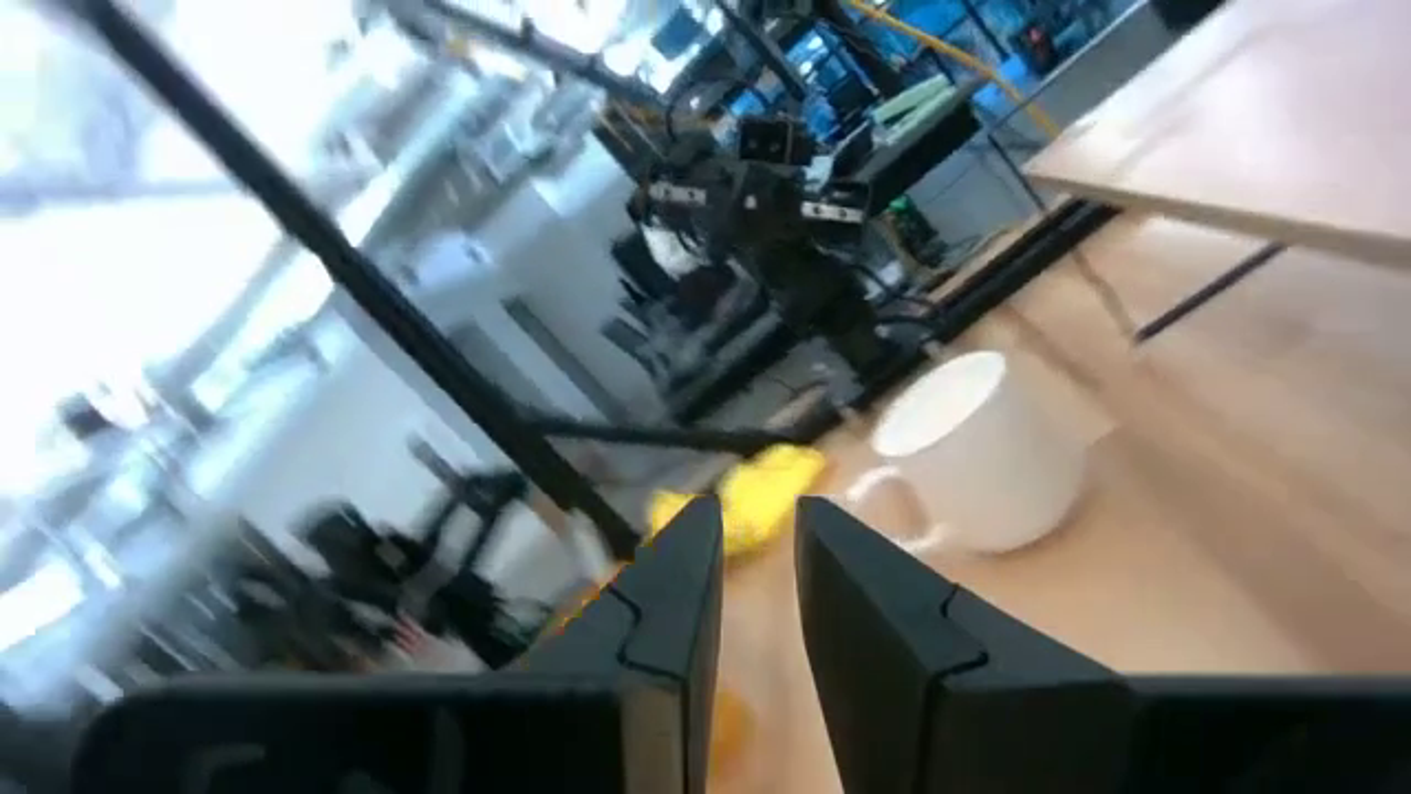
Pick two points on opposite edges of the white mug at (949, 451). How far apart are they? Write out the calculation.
Real size ≈ 11.1 cm
Edges: (897, 399), (1037, 539)
Apparent size = √((1037 − 897)² + (539 − 399)²) = 198 px
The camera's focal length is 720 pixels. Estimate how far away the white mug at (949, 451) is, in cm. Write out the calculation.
Distance from the camera = focal length × real size ÷ apparent size = 720 × 11.1 ÷ 198 = 40.4 cm
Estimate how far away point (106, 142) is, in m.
2.88
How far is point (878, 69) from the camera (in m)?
1.46
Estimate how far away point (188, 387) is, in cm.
397.3
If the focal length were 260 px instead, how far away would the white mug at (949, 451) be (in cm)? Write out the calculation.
Distance from the camera = focal length × real size ÷ apparent size = 260 × 11.1 ÷ 198 = 14.6 cm
